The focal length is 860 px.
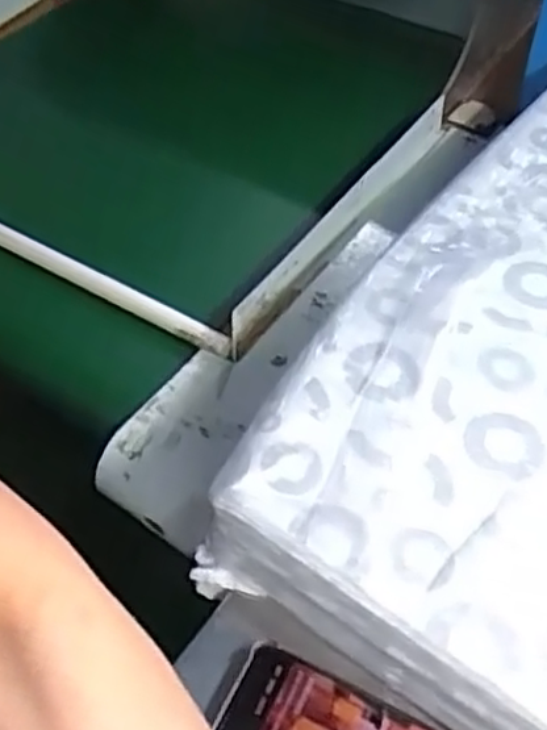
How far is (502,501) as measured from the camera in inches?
20.10

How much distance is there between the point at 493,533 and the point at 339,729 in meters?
0.133

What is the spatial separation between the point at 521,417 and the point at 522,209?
20.4cm

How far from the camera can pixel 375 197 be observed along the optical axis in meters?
0.890

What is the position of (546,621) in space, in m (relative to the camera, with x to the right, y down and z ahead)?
(0.141, 0.132, 0.465)

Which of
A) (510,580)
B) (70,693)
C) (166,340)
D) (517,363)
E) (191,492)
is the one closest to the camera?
(70,693)

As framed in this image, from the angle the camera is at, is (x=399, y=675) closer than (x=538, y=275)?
Yes

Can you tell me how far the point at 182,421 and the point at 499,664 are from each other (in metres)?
0.325

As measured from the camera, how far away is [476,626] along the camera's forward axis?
46.3cm

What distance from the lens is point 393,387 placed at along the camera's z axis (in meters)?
0.557

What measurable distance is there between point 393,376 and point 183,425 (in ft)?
0.662

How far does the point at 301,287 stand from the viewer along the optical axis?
807 mm

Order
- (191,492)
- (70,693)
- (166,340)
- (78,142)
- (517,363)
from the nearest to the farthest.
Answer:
(70,693)
(517,363)
(191,492)
(166,340)
(78,142)

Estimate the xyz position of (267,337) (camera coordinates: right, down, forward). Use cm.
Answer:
(-0.5, -2.5, 76.3)

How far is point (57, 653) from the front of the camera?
0.989 ft

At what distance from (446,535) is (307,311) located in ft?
1.126

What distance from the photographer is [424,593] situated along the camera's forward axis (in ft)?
1.553

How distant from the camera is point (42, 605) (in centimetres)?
30.2

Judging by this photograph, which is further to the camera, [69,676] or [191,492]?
[191,492]

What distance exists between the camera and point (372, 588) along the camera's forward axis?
468 mm

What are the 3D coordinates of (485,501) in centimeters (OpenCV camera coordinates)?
(12.2, 7.8, 50.9)

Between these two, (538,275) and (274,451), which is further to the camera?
(538,275)

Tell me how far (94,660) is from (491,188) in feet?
1.691
